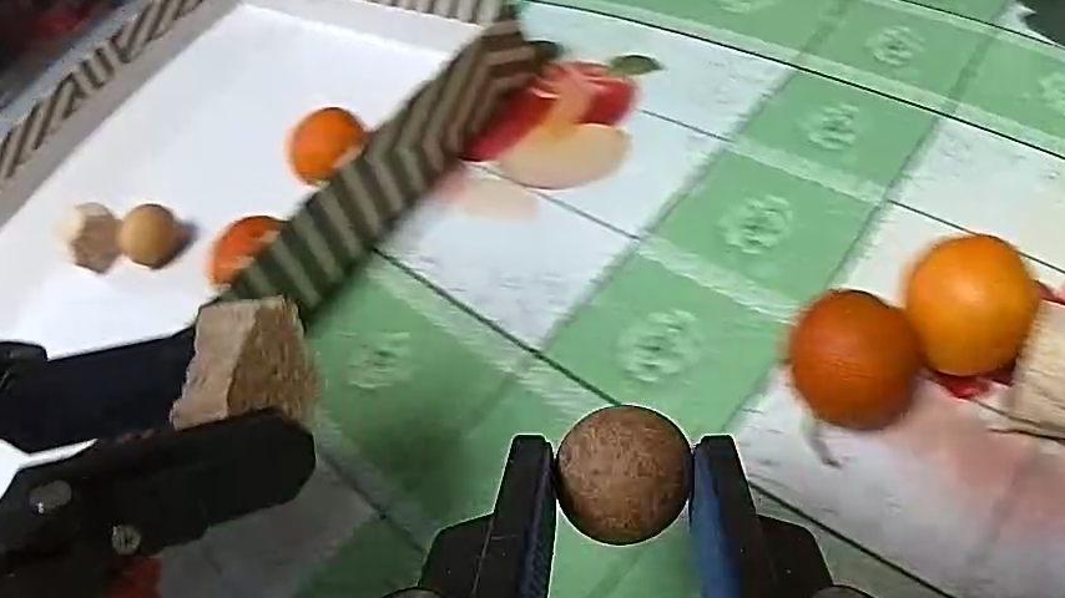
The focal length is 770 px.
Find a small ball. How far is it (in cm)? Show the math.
Position in the image: (624, 476)
Opposite edges: (623, 405), (623, 546)
Apparent size = 546 − 405 = 141 px
Physical size ≈ 2.2 cm
Distance from the camera = focal length × physical size / apparent size = 770 × 2.2 / 141 = 12.0 cm
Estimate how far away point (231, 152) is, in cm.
29.9
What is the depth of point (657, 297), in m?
0.213
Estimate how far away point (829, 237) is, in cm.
21.2
